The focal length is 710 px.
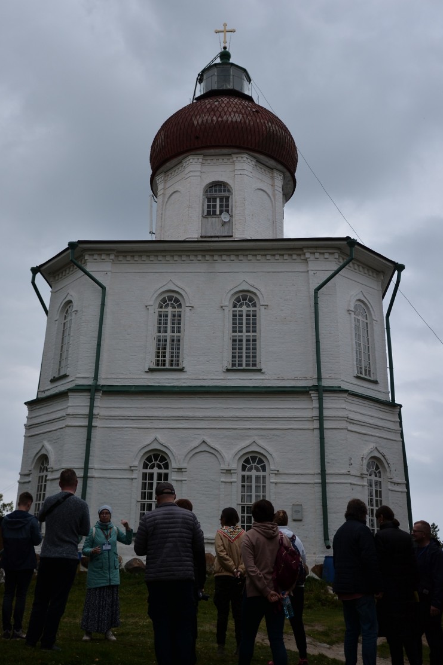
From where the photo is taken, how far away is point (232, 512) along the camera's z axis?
27.2ft

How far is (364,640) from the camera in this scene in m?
7.23

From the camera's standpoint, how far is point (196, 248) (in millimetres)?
19905

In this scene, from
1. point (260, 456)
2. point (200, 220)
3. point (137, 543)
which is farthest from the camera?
point (200, 220)

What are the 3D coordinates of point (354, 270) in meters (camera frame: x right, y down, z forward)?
(3.79, -1.79, 20.24)

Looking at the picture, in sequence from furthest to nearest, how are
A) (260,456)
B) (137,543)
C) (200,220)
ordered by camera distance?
1. (200,220)
2. (260,456)
3. (137,543)

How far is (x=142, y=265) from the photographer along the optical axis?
20.1 m

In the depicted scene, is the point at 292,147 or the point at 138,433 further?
the point at 292,147

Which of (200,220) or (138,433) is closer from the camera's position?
(138,433)

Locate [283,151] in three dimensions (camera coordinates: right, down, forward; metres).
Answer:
(2.04, -5.95, 23.06)

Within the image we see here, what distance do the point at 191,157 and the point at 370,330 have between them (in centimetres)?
797

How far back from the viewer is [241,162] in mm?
22455

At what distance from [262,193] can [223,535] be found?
15900mm

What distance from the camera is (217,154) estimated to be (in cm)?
2263

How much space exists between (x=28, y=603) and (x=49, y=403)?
7507mm

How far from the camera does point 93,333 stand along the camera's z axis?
19.4 metres

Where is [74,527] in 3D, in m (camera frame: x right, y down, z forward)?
(-1.54, 2.03, 7.49)

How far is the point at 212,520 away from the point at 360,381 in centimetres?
534

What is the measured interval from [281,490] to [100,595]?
950cm

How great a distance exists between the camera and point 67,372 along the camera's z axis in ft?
63.6

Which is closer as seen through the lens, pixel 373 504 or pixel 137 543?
pixel 137 543

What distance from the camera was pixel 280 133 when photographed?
907 inches

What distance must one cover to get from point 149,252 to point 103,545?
40.4 ft
